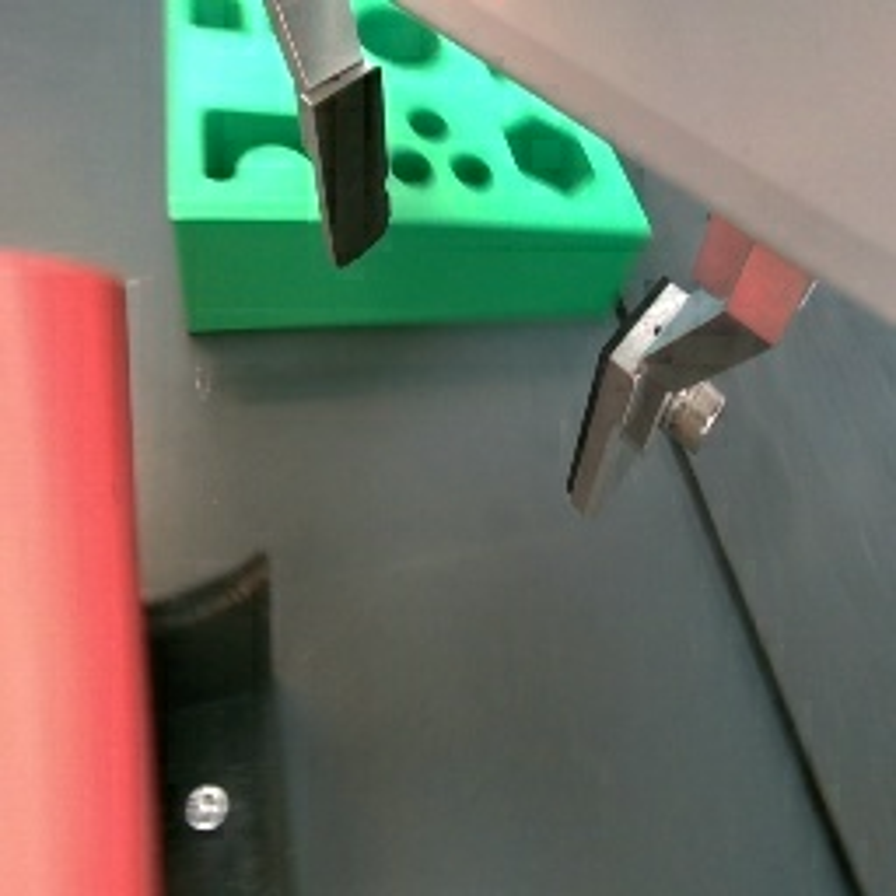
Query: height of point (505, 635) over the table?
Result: 0.000 meters
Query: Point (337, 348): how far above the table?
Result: 0.000 meters
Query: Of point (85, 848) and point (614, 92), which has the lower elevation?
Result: point (85, 848)
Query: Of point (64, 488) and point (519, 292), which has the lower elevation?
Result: point (519, 292)
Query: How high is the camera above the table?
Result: 0.203 meters
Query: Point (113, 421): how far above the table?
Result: 0.102 meters
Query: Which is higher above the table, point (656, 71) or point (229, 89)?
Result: point (656, 71)
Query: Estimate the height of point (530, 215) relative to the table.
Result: 0.049 meters
